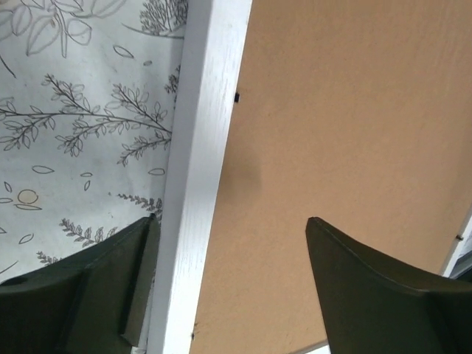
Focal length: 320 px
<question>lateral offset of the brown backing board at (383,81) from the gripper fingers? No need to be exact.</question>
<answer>right 91 mm</answer>
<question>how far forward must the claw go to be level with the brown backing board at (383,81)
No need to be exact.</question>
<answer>about 88 mm</answer>
